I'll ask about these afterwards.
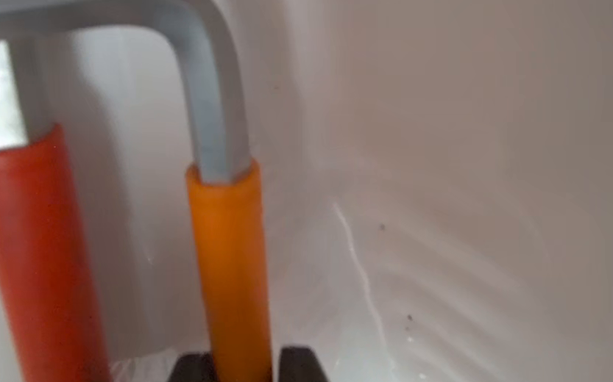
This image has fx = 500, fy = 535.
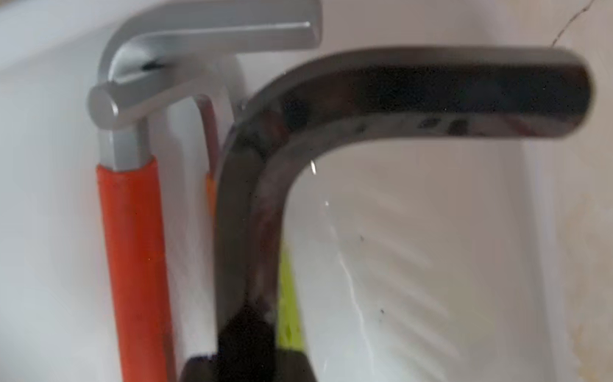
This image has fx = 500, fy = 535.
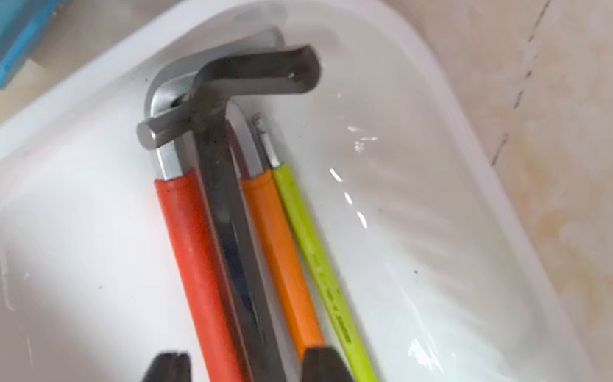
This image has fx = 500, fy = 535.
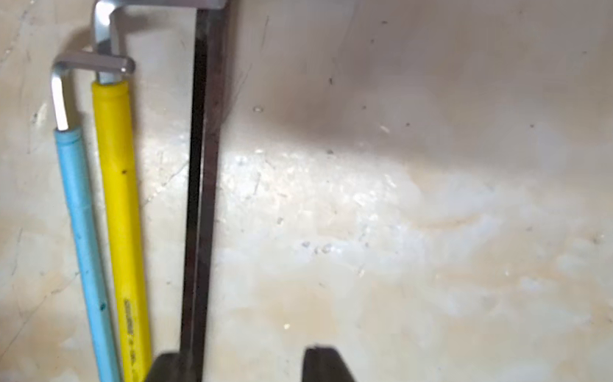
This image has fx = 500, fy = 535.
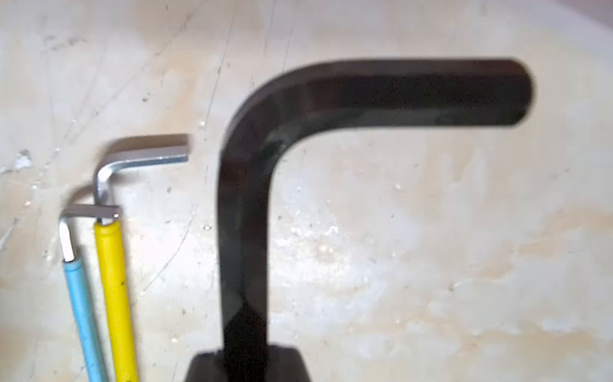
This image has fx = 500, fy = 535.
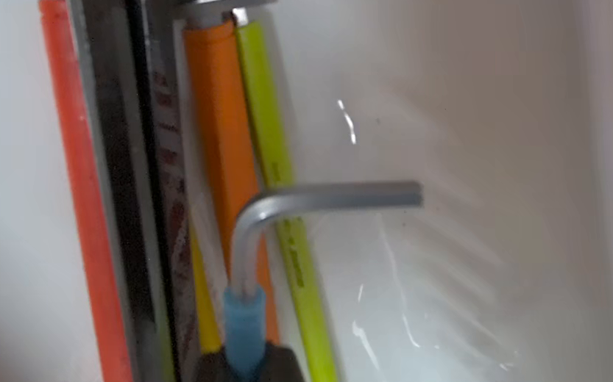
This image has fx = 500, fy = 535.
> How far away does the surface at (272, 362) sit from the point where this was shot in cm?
About 9.4 centimetres
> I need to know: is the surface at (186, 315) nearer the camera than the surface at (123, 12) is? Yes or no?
No
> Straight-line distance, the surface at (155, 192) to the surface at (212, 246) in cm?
About 4.1 centimetres
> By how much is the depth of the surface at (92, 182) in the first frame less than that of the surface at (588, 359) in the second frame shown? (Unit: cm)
22.6 centimetres
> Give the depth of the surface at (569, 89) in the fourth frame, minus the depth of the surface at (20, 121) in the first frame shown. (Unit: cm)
7.0 centimetres
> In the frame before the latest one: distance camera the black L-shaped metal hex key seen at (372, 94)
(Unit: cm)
About 6.8 centimetres
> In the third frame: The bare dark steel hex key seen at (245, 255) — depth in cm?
About 16.2 centimetres
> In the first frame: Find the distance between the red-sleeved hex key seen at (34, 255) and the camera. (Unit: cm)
About 7.1 centimetres
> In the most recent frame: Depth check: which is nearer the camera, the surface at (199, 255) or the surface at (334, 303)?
The surface at (199, 255)
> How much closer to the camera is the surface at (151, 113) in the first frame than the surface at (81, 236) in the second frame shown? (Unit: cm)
3.2 centimetres
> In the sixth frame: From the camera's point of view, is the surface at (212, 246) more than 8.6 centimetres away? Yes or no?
Yes
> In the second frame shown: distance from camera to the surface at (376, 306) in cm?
About 18.3 centimetres
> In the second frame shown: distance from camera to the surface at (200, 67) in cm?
About 10.5 centimetres
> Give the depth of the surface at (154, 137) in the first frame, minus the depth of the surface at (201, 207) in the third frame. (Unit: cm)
-7.4 centimetres
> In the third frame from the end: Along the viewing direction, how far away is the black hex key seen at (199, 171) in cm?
About 13.4 centimetres
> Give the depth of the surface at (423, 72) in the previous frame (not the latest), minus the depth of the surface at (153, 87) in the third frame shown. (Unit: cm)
-8.0 centimetres
